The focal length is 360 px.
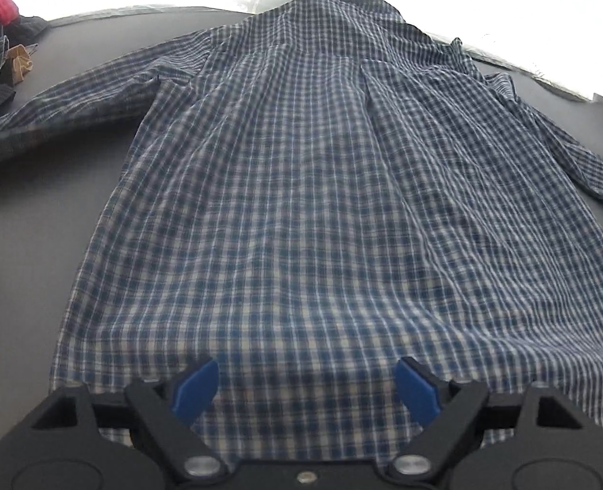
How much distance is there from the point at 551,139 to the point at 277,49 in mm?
353

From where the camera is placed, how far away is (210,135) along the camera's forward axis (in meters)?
0.268

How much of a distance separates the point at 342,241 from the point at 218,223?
79mm

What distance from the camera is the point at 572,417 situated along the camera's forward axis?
0.060 m

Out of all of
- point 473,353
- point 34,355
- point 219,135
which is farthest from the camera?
point 219,135

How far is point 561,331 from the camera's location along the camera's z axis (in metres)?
0.211

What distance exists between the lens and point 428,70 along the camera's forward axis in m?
0.429

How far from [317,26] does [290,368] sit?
0.435 metres

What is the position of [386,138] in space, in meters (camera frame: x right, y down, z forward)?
(0.075, -0.096, 0.304)

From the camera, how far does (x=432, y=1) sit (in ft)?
1.636

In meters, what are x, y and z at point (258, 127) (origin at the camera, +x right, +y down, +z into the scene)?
(-0.036, -0.099, 0.289)

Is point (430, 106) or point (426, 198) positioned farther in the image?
point (430, 106)

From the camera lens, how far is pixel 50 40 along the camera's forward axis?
0.390 meters

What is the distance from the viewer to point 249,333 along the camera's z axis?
17.4cm

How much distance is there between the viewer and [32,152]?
239 millimetres

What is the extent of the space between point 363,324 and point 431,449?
131mm

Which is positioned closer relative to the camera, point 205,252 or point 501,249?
point 205,252

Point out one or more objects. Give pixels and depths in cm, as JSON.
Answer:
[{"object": "grey table", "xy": [5, 277], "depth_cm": 16.9}]
